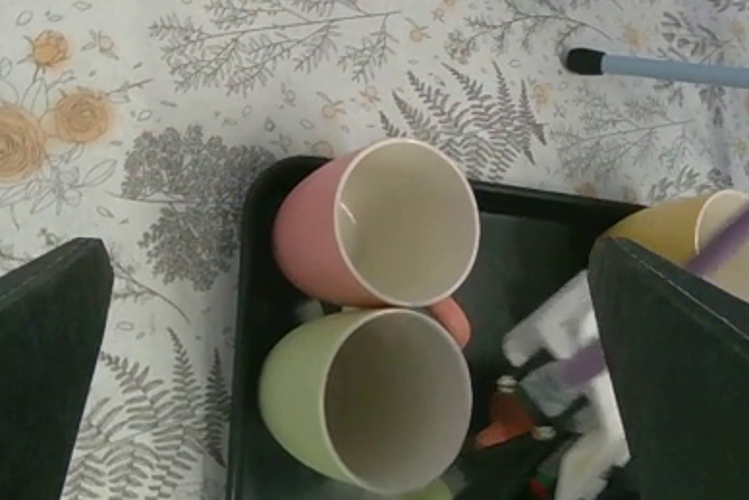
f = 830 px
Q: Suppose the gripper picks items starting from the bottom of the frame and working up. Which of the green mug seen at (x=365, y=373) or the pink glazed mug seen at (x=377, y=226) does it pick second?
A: the pink glazed mug
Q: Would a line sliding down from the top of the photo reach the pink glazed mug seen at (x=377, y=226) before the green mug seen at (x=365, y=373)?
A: yes
